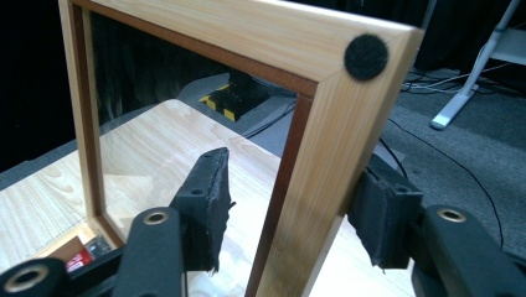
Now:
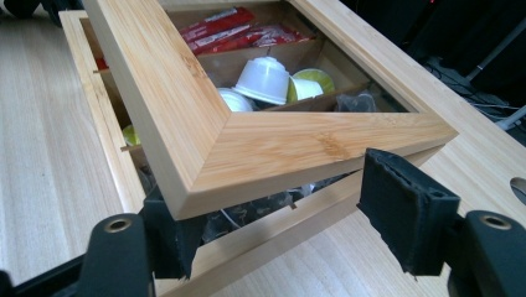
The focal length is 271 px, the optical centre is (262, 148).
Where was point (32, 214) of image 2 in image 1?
out of view
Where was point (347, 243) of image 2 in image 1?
out of view
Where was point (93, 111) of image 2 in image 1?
out of view
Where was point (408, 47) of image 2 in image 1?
hidden
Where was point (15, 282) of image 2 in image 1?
out of view
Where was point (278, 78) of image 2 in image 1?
out of view
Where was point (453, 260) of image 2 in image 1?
on the gripper
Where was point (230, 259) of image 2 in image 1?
out of view
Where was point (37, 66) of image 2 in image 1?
out of view
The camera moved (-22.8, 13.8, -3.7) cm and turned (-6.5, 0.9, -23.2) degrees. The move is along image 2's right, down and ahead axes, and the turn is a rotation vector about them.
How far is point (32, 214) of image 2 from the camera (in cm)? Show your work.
In image 1: out of view, so can't triangulate
Depth ≈ 18.5 cm
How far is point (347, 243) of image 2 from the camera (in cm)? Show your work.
In image 1: out of view, so can't triangulate
Depth ≈ 22.3 cm
